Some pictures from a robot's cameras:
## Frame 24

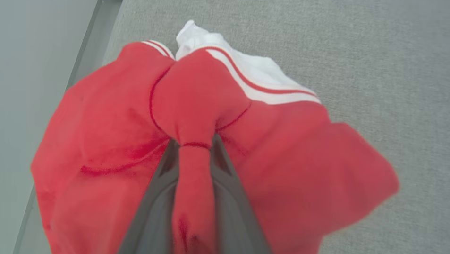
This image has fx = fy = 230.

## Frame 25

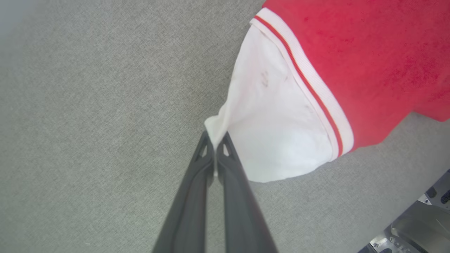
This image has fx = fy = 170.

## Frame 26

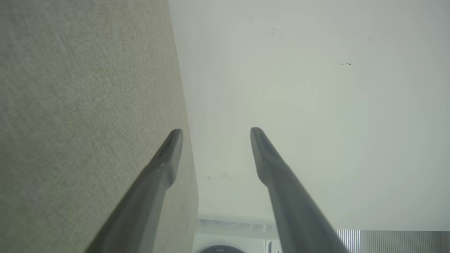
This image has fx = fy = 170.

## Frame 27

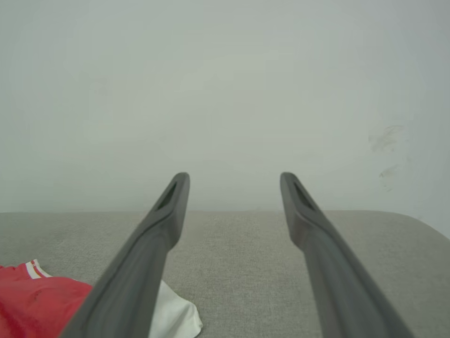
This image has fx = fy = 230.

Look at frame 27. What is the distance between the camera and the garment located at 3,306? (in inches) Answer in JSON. {"value_in": 8.1}
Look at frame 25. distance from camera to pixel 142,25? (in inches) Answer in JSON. {"value_in": 7.0}
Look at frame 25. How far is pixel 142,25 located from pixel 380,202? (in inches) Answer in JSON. {"value_in": 13.0}
